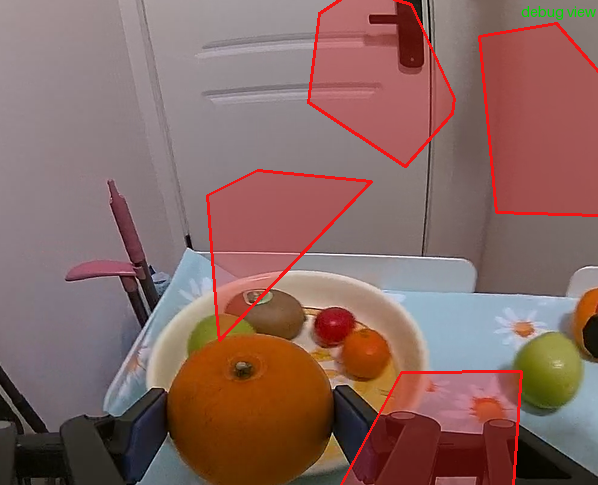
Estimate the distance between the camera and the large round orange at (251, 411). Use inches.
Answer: 4.7
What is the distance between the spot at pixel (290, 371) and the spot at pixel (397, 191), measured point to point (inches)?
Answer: 48.0
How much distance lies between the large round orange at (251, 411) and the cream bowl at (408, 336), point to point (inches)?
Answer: 8.9
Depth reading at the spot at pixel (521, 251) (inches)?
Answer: 39.3
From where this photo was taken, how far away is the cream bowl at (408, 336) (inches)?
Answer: 12.7
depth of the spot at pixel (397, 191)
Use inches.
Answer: 51.1
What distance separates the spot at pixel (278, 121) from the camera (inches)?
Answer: 48.7
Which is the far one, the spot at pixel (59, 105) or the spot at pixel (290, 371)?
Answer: spot at pixel (59, 105)
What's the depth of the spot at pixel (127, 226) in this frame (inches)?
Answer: 20.9
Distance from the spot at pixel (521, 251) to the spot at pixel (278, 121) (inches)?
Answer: 28.8
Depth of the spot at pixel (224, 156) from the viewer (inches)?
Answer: 51.4
